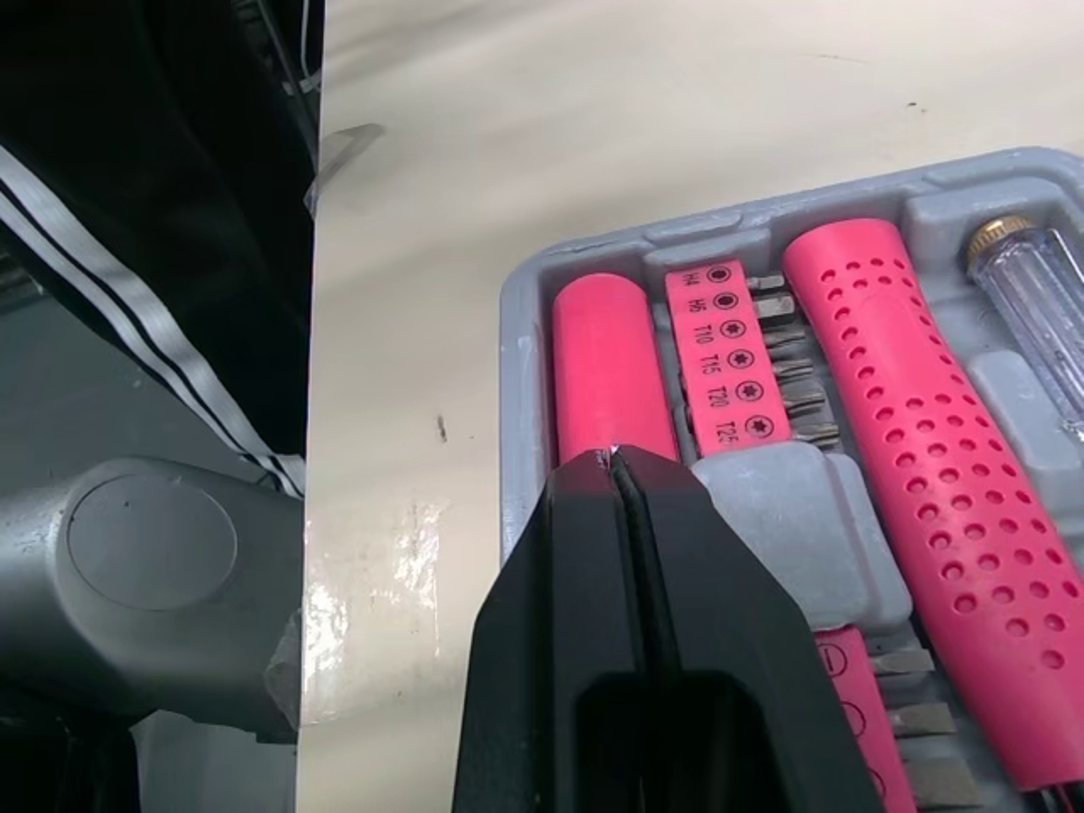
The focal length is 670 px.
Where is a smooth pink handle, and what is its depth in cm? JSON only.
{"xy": [988, 568], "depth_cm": 9.6}
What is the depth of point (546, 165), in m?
0.19
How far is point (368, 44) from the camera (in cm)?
26.7
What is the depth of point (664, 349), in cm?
13.6
